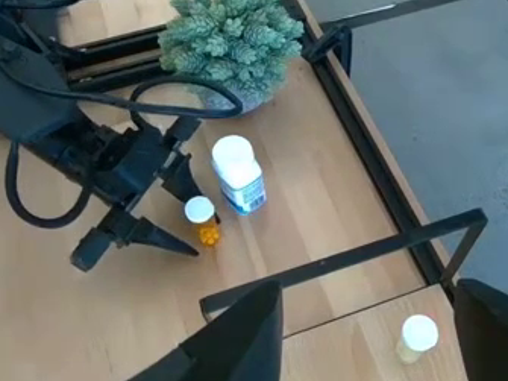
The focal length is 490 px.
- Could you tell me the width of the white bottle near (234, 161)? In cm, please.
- 4.1 centimetres wide.
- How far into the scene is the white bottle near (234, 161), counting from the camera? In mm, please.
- Somewhere near 480 millimetres.
